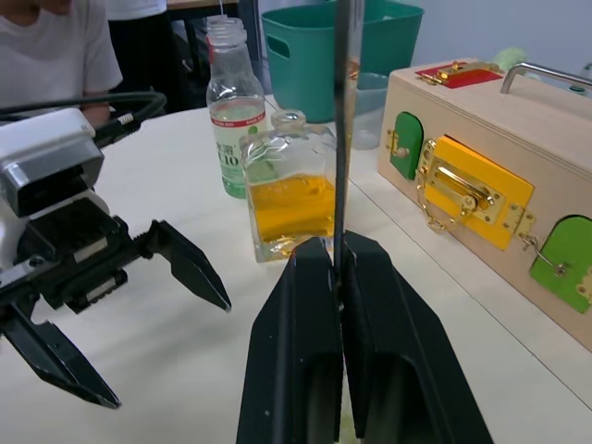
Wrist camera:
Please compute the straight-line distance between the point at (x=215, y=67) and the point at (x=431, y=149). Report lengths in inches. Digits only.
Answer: 9.5
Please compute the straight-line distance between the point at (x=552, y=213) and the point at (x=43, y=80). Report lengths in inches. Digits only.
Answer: 41.2
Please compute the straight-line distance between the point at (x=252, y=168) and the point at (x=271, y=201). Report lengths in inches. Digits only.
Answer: 1.5
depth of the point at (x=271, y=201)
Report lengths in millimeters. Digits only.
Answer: 337
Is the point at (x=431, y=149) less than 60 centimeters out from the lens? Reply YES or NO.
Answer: YES
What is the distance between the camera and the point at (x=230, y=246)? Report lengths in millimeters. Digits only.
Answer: 387
